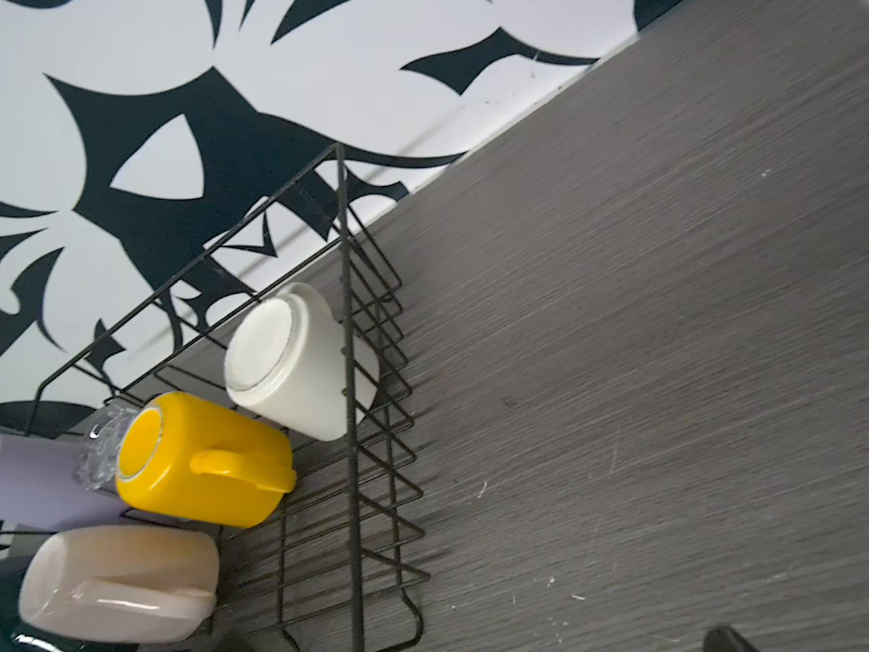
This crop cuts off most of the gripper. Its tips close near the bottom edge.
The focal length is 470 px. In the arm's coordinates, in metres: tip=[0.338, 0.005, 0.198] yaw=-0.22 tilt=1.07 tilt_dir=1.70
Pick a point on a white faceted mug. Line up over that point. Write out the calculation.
White faceted mug: at (284, 366)
Going straight down, the gripper lands at: (669, 651)
Error right in the picture: about -0.189 m
Error up in the picture: about 0.157 m
Picture right, in the arm's axes = (cos(yaw), sin(yaw)) = (cos(-0.22), sin(-0.22)) = (0.976, -0.218)
Picture up, in the arm's axes = (-sin(yaw), cos(yaw)) = (0.218, 0.976)
Move = error right * picture right + error up * picture up = -0.189 * (0.976, -0.218) + 0.157 * (0.218, 0.976) = (-0.150, 0.194) m
Target = tip + move = (0.338, 0.005) + (-0.150, 0.194) = (0.188, 0.199) m
Length of the move = sqrt((-0.150)^2 + 0.194^2) = 0.245 m
Lined up before moving (within 0.02 m)? 0.245 >= 0.02, so no
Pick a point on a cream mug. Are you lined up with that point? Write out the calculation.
Cream mug: at (117, 582)
Going straight down, the gripper lands at: (669, 651)
Error right in the picture: about -0.337 m
Error up in the picture: about 0.044 m
Picture right, in the arm's axes = (cos(yaw), sin(yaw)) = (cos(-0.22), sin(-0.22)) = (0.976, -0.218)
Picture up, in the arm's axes = (-sin(yaw), cos(yaw)) = (0.218, 0.976)
Move = error right * picture right + error up * picture up = -0.337 * (0.976, -0.218) + 0.044 * (0.218, 0.976) = (-0.319, 0.116) m
Target = tip + move = (0.338, 0.005) + (-0.319, 0.116) = (0.019, 0.121) m
Length of the move = sqrt((-0.319)^2 + 0.116^2) = 0.339 m
Lined up (within 0.02 m)? 0.339 >= 0.02, so no
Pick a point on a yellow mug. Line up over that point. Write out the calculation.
Yellow mug: at (205, 462)
Going straight down, the gripper lands at: (669, 651)
Error right in the picture: about -0.251 m
Error up in the picture: about 0.107 m
Picture right, in the arm's axes = (cos(yaw), sin(yaw)) = (cos(-0.22), sin(-0.22)) = (0.976, -0.218)
Picture up, in the arm's axes = (-sin(yaw), cos(yaw)) = (0.218, 0.976)
Move = error right * picture right + error up * picture up = -0.251 * (0.976, -0.218) + 0.107 * (0.218, 0.976) = (-0.222, 0.159) m
Target = tip + move = (0.338, 0.005) + (-0.222, 0.159) = (0.116, 0.164) m
Length of the move = sqrt((-0.222)^2 + 0.159^2) = 0.273 m
Lined up before moving (within 0.02 m)? 0.273 >= 0.02, so no
